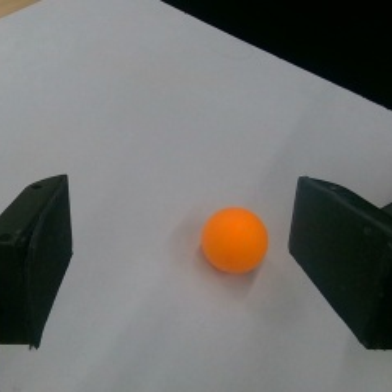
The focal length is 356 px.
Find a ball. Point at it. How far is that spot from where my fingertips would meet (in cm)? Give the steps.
Where the fingertips would meet: at (176, 202), depth ≈ 11.2 cm
Ball: at (235, 241), depth ≈ 20.2 cm
Ahead = object depth − fingertip depth = 20.2 − 11.2 = 9.0 cm
Right of the fingertips ≈ 4.2 cm
Down from the fingertips ≈ 2.4 cm
Straight-line distance = √(ahead² + right² + down²) = √(9.0² + 4.2² + 2.4²) = 10.2 cm
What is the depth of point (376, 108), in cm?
36.7
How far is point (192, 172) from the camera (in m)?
0.274
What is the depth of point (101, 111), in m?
0.296
